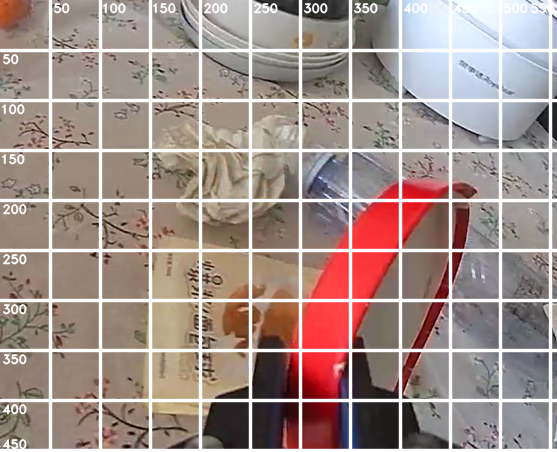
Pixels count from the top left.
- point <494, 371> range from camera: 310 mm.
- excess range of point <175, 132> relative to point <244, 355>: 67 mm.
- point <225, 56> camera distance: 409 mm.
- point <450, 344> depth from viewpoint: 315 mm.
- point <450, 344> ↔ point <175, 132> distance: 229 mm.
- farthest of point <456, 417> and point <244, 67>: Point <244, 67>.
